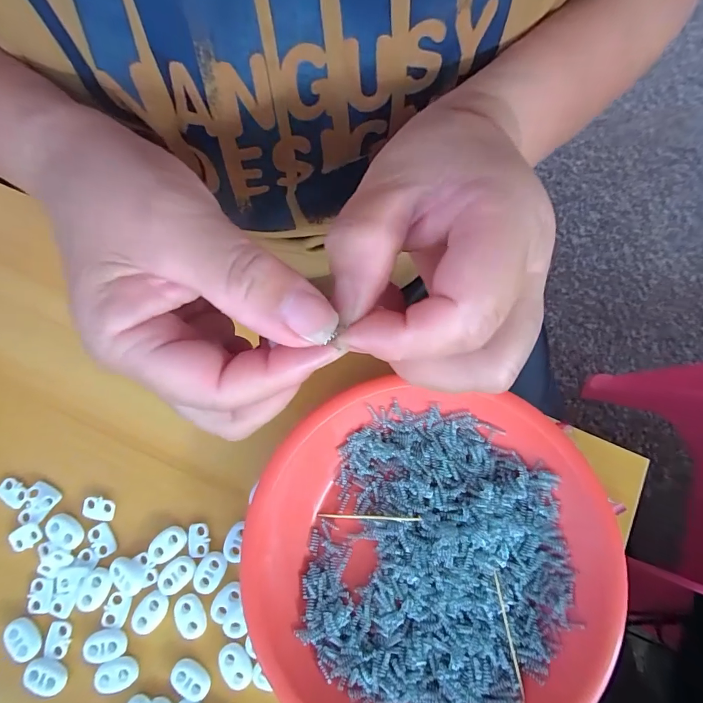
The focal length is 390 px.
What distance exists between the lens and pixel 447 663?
0.668ft

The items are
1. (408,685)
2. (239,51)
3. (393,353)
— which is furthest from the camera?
(408,685)

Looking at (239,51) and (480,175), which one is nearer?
(480,175)

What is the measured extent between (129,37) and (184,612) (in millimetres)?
273

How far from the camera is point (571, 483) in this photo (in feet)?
0.713

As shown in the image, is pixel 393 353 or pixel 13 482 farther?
pixel 13 482

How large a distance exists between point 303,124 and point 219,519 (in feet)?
0.709

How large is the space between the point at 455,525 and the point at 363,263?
16.9 cm

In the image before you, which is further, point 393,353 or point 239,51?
point 239,51

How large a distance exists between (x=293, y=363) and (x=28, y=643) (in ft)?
0.787

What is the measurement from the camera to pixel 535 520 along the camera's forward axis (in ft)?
0.727

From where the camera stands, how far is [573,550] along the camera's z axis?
21.3 centimetres

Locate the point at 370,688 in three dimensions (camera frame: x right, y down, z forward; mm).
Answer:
(10, 175, 200)

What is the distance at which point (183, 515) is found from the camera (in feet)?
0.751

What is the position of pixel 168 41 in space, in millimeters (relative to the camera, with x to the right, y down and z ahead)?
(-71, -120, 155)

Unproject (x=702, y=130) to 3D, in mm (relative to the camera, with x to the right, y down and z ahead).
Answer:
(827, -521, 959)

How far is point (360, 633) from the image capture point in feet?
0.689

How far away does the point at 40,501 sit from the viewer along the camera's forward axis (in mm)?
226

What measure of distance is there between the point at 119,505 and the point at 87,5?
236 mm

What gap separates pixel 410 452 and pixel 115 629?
0.192 metres

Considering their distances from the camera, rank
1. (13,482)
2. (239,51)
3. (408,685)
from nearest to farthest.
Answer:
(239,51) < (408,685) < (13,482)

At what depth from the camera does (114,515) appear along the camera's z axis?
227 mm

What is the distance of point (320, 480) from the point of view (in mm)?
227
